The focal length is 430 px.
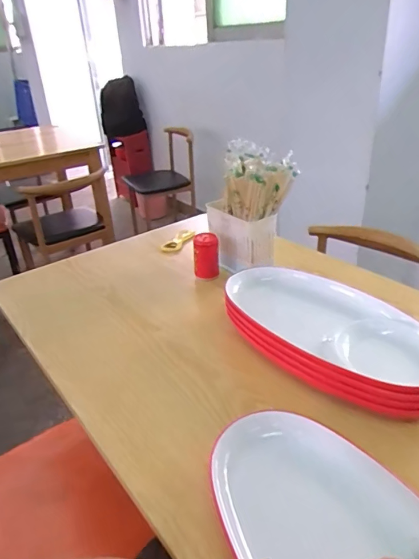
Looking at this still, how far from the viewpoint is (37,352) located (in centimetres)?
67.1

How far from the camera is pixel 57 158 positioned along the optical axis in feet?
5.55

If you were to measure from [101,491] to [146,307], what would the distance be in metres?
0.35

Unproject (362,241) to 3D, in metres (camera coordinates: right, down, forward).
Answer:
(0.407, -0.101, 1.150)

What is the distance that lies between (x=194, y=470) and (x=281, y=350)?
0.18m

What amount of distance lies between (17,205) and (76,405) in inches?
73.66

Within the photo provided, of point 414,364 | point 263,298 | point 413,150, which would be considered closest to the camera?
point 414,364

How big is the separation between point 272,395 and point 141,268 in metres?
0.44

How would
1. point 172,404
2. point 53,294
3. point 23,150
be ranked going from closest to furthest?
point 172,404, point 53,294, point 23,150

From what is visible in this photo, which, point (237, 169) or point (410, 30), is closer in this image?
point (237, 169)

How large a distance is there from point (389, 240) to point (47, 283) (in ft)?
2.64

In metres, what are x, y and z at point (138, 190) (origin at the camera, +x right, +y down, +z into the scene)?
(-0.397, -0.499, 2.406)

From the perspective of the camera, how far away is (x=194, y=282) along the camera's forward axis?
832 mm

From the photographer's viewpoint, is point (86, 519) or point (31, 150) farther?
point (31, 150)

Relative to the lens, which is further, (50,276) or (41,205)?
(41,205)

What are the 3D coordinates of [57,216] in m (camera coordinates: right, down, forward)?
(-0.708, -0.293, 2.005)

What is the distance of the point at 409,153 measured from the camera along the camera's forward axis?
1440mm

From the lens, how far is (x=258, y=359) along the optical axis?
62.9cm

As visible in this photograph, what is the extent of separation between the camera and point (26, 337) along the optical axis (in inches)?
27.83

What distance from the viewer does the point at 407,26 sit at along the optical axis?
1234mm

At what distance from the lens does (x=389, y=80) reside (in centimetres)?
133.7

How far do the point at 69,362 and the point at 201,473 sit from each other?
0.29 meters

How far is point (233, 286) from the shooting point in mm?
689
